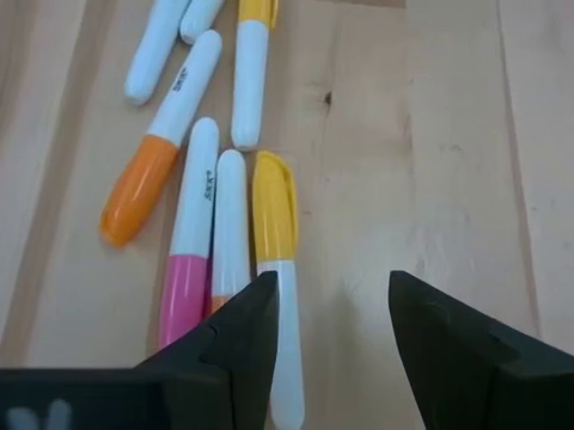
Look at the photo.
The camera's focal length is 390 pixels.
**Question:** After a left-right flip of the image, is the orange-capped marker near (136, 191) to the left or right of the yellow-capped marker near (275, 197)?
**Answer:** right

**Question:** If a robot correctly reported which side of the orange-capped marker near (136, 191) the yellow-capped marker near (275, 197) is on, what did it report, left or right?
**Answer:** right

